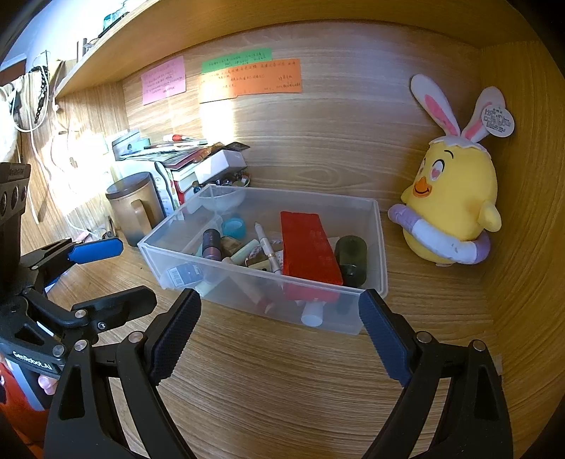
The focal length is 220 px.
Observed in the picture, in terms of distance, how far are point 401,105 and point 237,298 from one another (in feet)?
1.188

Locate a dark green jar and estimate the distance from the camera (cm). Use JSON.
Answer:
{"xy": [351, 254], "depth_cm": 23.6}

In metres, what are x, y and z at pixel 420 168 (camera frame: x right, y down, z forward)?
(0.202, -0.093, 0.252)

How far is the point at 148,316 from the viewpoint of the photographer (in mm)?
222

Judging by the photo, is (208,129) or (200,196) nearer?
(200,196)

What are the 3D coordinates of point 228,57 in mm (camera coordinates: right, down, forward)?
(-90, -322, 291)

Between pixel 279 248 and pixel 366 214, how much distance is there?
0.417 feet

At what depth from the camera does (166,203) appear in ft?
1.223

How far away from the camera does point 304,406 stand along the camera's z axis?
141mm

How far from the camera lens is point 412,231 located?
219 millimetres

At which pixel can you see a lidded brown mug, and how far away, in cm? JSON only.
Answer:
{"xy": [132, 208], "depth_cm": 29.0}

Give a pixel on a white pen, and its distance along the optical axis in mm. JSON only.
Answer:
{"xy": [265, 247], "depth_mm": 278}

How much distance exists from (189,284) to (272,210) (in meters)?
0.159

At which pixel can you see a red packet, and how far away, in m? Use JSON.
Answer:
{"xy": [307, 244], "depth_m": 0.235}

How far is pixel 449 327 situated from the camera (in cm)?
17.5

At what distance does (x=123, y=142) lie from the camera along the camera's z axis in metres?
0.379

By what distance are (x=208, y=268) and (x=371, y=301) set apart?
14.7cm

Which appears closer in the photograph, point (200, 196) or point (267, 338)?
point (267, 338)

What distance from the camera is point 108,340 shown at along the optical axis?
186 mm

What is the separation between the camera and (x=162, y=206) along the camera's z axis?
377mm

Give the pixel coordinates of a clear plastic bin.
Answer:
(380, 247)

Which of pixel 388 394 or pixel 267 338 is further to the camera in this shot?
pixel 267 338
